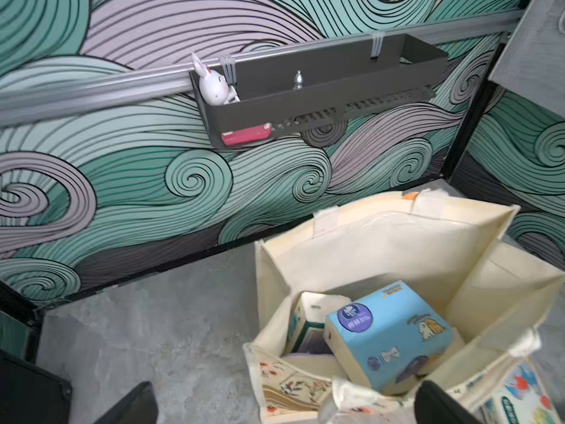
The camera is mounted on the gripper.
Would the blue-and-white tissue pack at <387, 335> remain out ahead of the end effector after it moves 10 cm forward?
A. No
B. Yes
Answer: B.
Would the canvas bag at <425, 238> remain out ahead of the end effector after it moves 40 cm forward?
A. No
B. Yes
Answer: A.
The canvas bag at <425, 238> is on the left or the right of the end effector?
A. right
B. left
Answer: A.
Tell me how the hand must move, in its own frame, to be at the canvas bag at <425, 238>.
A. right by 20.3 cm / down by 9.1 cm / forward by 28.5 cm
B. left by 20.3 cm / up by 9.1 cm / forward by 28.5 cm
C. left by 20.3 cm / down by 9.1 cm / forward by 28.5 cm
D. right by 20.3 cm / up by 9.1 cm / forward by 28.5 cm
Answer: A.
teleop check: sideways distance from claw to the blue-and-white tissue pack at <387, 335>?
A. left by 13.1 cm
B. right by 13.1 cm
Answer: B.
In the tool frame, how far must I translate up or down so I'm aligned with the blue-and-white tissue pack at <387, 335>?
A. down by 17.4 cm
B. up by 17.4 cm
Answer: A.
